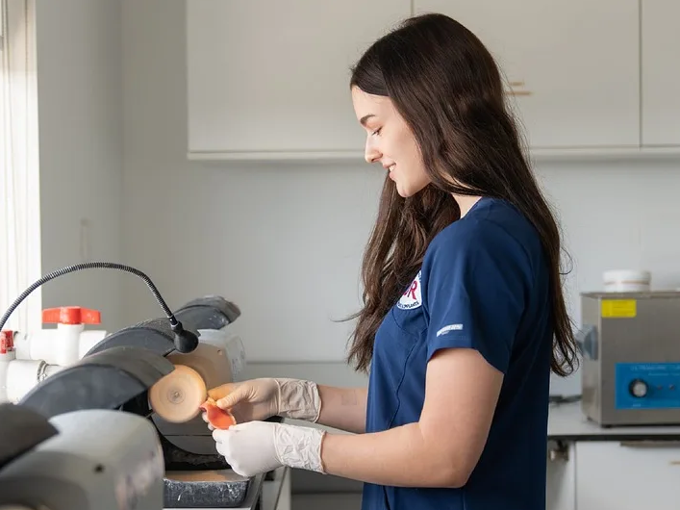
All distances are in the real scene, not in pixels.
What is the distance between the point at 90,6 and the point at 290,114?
2.17ft

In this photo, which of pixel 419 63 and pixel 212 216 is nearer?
pixel 419 63

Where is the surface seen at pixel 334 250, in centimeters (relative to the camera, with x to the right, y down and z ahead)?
(-2, -1, 293)

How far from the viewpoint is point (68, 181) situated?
7.39ft

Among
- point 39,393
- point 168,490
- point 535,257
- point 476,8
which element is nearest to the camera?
point 39,393

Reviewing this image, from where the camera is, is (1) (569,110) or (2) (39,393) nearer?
(2) (39,393)

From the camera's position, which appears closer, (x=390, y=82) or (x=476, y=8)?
(x=390, y=82)

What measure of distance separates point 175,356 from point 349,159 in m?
1.33

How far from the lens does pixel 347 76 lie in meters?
2.51

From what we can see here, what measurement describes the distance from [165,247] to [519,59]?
4.21 ft

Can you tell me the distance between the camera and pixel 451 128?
120 cm

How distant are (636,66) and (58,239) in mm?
1687

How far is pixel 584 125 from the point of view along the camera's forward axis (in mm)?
2552

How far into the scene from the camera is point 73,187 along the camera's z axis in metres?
2.31

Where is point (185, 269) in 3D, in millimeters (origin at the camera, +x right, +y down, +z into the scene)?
(-521, 50, 2902)

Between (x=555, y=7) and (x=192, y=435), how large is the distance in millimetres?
1707

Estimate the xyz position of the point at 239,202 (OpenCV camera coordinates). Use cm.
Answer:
(-34, -18, 291)

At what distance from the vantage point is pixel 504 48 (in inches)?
99.6

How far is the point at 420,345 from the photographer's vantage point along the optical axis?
1.25 m

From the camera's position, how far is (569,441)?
2359mm

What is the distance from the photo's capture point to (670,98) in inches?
101

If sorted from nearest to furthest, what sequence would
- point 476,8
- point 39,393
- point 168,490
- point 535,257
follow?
point 39,393 < point 535,257 < point 168,490 < point 476,8

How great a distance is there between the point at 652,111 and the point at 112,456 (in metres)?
2.29
